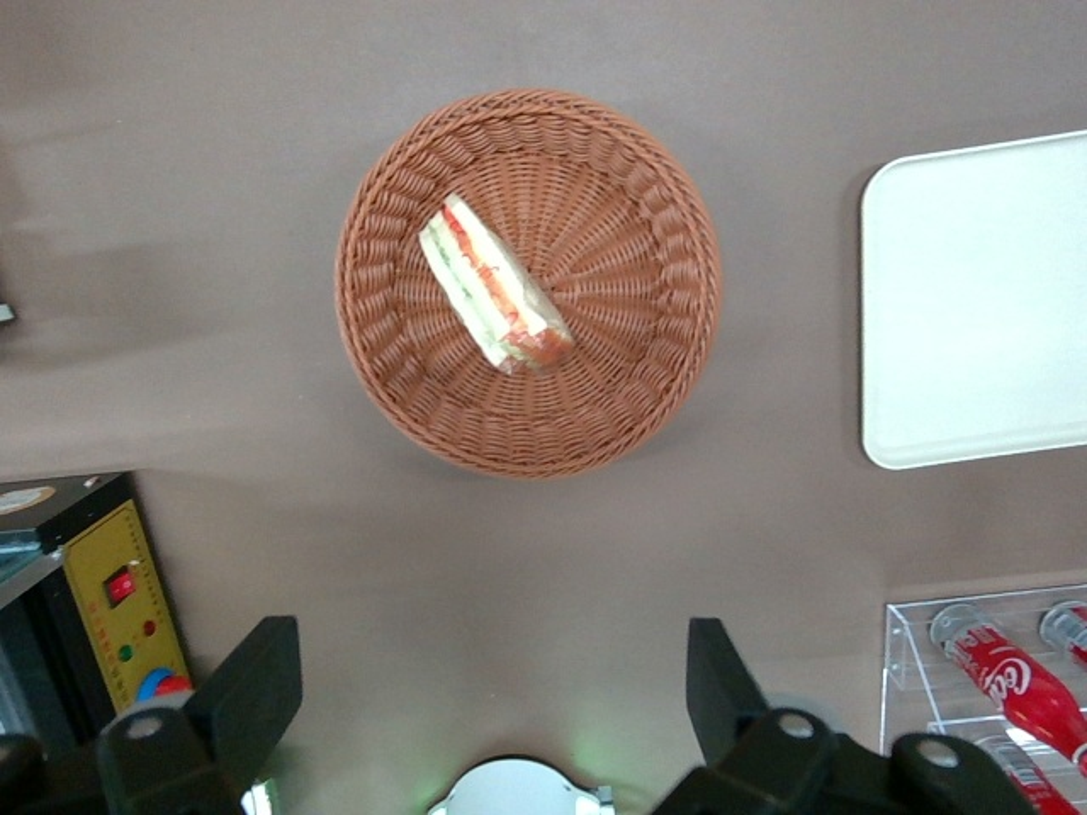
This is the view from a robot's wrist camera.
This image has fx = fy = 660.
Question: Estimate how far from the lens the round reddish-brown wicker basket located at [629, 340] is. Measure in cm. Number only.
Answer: 55.2

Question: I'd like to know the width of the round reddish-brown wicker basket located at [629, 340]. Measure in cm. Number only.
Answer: 29.0

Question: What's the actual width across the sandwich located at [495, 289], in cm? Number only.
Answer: 5.6

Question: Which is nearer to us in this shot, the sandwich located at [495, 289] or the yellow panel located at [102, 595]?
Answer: sandwich

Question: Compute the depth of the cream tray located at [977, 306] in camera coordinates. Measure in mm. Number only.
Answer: 556

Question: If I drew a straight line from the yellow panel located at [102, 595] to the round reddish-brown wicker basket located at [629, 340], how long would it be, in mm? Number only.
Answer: 482

